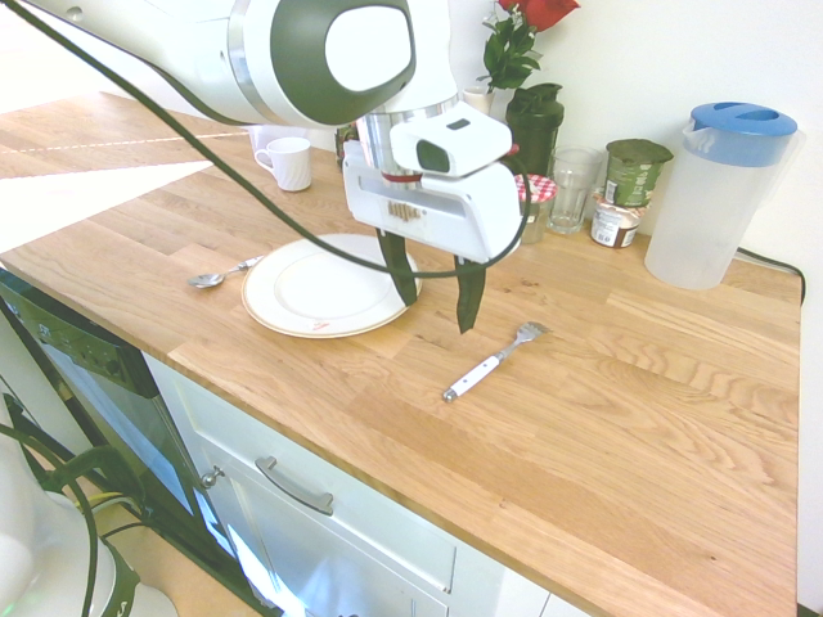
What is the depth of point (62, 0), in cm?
28.9
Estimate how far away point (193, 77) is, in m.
0.359
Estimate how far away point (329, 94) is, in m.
0.311
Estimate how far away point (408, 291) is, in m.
0.555
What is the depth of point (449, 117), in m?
0.399
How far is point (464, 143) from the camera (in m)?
0.373
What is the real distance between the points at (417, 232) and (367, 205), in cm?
7.2
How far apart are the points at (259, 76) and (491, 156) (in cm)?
17.4
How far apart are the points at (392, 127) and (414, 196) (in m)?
0.072
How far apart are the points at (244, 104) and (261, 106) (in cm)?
1.8
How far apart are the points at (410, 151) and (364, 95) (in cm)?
8.1
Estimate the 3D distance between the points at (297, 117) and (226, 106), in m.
0.067
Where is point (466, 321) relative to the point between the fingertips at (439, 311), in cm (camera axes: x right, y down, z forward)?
2.4, 1.0, -4.4
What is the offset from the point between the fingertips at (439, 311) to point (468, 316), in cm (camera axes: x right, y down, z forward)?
2.6, 0.5, -4.6
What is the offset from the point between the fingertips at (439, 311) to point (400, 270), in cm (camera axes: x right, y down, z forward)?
-4.1, -4.4, -0.1
